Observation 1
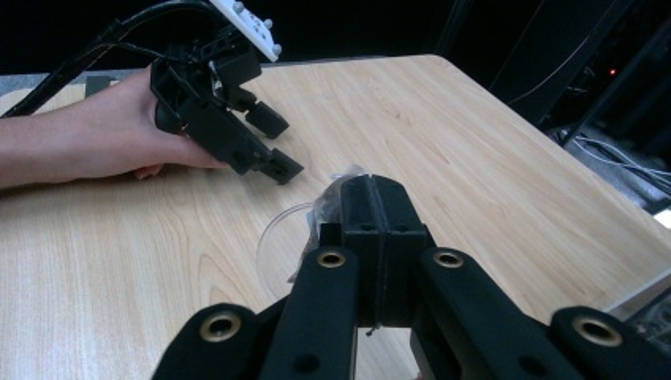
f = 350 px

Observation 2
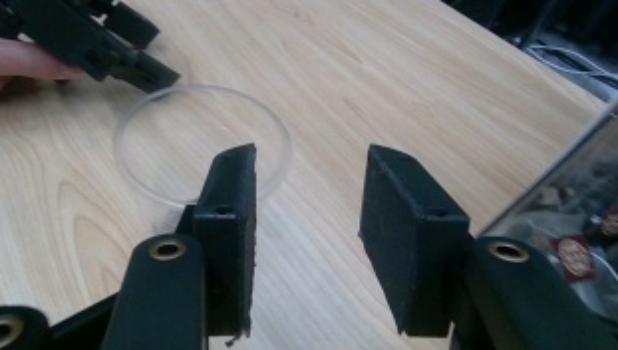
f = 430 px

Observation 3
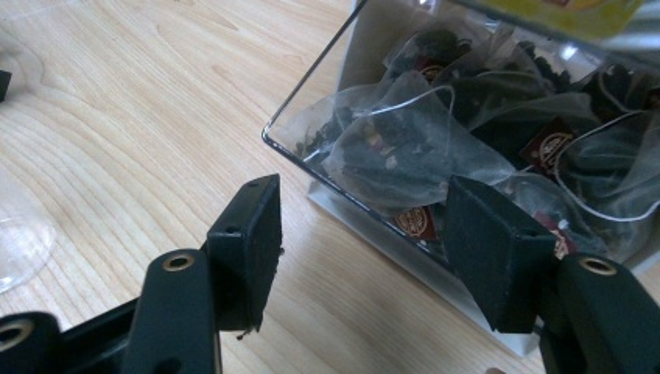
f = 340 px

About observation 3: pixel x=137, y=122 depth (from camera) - 238 millimeters
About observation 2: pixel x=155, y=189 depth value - 263 millimeters
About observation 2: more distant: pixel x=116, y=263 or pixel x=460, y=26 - pixel x=460, y=26
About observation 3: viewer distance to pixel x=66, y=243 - 178 millimeters
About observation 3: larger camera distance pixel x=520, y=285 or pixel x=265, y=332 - pixel x=265, y=332
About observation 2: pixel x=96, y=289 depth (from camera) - 214 millimeters
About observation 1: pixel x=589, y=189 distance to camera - 415 millimeters
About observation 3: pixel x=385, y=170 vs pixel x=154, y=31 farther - pixel x=154, y=31
